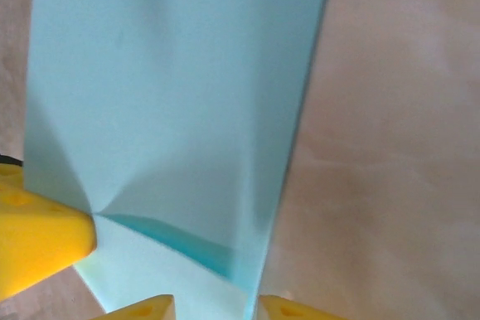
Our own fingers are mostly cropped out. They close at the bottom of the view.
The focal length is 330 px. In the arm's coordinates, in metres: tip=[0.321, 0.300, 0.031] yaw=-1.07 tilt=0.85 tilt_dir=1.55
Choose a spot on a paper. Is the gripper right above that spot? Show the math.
Paper: at (166, 89)
Going straight down, the gripper lands at: (254, 294)
Offset right in the picture ≈ -0.030 m
Offset up in the picture ≈ 0.069 m
Picture right, in the arm's axes = (cos(yaw), sin(yaw)) = (cos(-1.07), sin(-1.07)) = (0.480, -0.877)
Picture up, in the arm's axes = (-sin(yaw), cos(yaw)) = (0.877, 0.480)
Move = offset right × picture right + offset up × picture up = -0.030 × (0.480, -0.877) + 0.069 × (0.877, 0.480) = (0.046, 0.059) m
Target = tip + move = (0.321, 0.300) + (0.046, 0.059) = (0.367, 0.359) m
Length of the move = √(0.046² + 0.059²) = 0.075 m
Lined up (within 0.02 m)? 0.075 ≥ 0.02, so no
